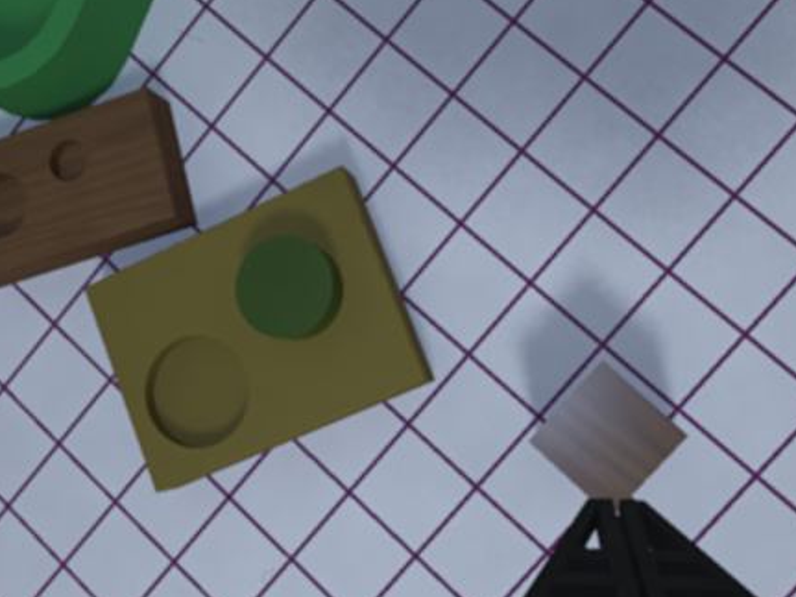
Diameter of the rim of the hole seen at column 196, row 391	3.0cm
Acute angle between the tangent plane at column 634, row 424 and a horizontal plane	0°
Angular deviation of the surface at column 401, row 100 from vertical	90°
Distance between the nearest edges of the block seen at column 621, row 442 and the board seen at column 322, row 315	3.1cm
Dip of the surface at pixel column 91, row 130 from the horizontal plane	0°
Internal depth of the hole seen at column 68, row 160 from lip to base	0.4cm
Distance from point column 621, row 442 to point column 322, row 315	7.9cm
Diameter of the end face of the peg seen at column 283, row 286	2.6cm
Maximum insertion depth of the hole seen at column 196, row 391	0.4cm
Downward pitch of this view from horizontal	73°
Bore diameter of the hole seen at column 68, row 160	1.2cm
